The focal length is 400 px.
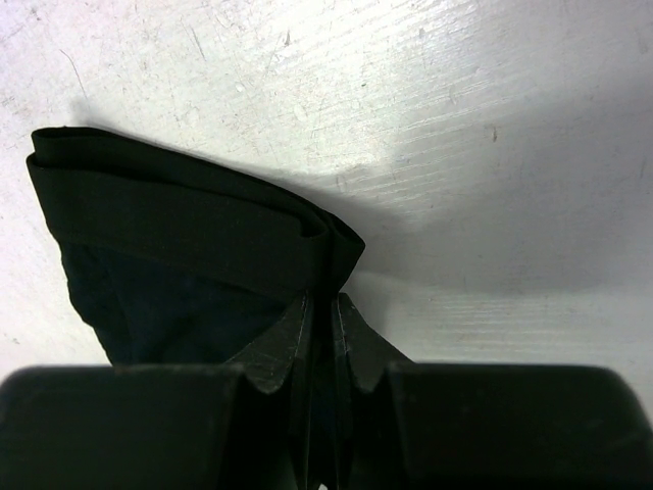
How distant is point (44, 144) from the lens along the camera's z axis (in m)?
0.172

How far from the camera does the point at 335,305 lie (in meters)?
0.127

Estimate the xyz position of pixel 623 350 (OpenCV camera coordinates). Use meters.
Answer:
(0.104, 0.037, 0.138)

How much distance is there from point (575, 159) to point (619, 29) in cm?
3.3

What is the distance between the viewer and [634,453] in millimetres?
29

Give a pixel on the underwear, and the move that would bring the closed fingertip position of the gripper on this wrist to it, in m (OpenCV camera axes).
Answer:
(185,235), offset (-0.056, -0.022, 0.022)

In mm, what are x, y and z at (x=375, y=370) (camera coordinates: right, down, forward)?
(10, 24, 77)

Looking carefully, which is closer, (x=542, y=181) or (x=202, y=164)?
(x=542, y=181)

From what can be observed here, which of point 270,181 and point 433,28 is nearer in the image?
point 433,28

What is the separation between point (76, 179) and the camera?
0.176m

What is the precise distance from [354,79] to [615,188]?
8.4 centimetres

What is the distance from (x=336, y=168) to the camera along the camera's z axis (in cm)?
14.6

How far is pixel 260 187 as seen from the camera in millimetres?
156

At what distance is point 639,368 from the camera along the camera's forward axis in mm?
139

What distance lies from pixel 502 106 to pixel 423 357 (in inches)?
4.26

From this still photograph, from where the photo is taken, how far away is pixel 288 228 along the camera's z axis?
0.150 m

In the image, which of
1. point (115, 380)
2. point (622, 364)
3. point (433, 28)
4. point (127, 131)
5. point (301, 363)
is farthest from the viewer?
point (127, 131)

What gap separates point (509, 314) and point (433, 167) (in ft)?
0.207
